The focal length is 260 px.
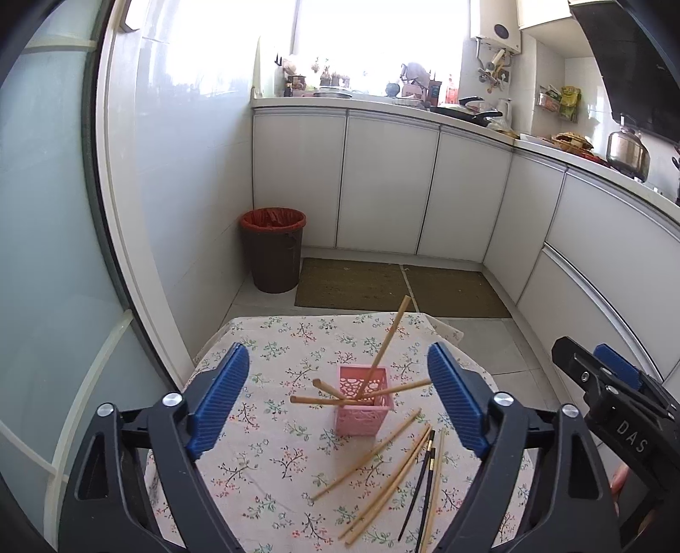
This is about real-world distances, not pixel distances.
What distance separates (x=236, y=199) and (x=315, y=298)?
1.686 feet

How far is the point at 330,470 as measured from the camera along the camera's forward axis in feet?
1.02

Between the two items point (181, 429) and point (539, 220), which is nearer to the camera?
point (181, 429)

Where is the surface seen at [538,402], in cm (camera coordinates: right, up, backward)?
(70.3, -44.1, -65.0)

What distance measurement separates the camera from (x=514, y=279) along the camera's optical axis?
39.91 inches

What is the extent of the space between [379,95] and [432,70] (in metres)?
0.43

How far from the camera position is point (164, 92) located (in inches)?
14.19

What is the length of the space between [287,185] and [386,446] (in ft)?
3.48

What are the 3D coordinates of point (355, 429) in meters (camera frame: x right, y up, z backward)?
(0.022, -0.228, -0.349)

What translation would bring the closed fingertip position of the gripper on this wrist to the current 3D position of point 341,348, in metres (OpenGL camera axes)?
(0.004, -0.106, -0.384)

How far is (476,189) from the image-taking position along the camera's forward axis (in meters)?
1.08

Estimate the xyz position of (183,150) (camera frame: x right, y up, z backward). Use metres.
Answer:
(-0.392, 0.319, -0.516)

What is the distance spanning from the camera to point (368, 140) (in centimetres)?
98.6

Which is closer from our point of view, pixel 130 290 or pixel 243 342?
pixel 130 290

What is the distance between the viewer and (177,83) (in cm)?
38.9

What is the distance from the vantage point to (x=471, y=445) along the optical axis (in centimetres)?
6.7

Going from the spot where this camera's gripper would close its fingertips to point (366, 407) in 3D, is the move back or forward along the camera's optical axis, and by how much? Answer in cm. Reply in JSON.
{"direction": "forward", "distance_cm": 17.6}

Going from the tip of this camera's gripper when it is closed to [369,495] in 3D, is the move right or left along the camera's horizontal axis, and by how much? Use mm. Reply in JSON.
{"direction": "right", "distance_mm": 41}

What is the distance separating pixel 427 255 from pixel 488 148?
630 millimetres

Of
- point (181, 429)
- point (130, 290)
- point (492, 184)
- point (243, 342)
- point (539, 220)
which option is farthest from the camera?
point (492, 184)

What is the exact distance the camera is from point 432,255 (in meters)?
1.30

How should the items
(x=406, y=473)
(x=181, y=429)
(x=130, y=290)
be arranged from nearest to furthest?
(x=181, y=429) < (x=130, y=290) < (x=406, y=473)

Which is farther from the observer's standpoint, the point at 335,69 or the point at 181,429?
the point at 335,69

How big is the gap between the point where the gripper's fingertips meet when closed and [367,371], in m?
0.27

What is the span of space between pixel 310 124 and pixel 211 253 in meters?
0.65

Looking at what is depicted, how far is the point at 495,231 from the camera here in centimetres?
117.3

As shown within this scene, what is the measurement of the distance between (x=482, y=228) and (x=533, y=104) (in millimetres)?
908
